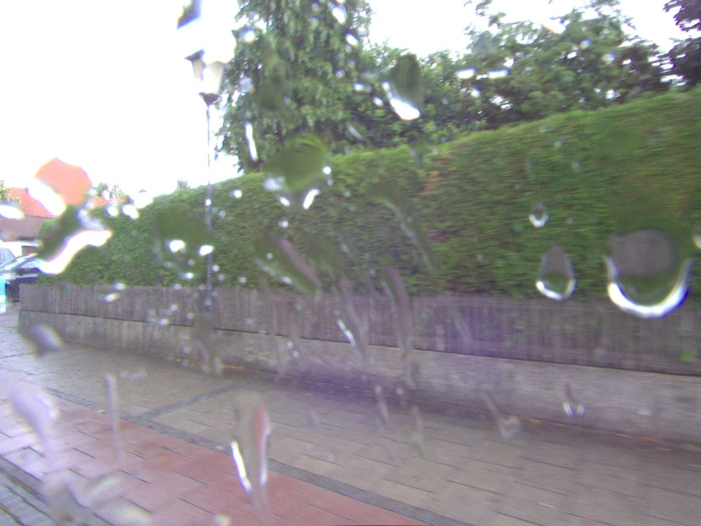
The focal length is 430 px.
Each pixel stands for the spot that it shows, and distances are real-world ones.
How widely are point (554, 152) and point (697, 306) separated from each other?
61.3 inches

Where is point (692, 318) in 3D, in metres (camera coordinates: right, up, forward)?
(2.53, -0.39, 3.01)

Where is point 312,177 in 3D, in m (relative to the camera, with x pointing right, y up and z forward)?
(-0.45, 0.98, 5.21)

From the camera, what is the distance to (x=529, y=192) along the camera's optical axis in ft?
11.9

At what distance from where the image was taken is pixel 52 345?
824 centimetres

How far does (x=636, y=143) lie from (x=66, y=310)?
10.2m

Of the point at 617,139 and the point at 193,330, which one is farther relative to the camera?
the point at 193,330

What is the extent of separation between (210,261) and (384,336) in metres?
2.86

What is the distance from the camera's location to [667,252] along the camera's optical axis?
3.04 m

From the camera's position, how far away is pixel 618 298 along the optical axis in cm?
328

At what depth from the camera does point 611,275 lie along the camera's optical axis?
331cm

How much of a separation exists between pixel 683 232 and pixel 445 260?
1.89m

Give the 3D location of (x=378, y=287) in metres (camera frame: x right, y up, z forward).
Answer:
(0.30, -0.25, 4.59)

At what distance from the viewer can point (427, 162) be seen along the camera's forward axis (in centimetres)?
428

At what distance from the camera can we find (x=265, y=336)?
5.62 meters

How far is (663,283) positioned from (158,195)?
7205mm

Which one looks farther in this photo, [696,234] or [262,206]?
[262,206]

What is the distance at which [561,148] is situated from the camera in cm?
349

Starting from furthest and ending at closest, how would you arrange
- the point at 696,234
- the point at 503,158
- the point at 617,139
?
the point at 503,158 → the point at 617,139 → the point at 696,234

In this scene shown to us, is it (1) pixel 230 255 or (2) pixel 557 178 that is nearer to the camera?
(2) pixel 557 178

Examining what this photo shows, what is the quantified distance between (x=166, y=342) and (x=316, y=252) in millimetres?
3318

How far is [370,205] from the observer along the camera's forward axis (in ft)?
15.2

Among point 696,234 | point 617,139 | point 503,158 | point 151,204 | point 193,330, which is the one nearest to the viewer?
point 696,234
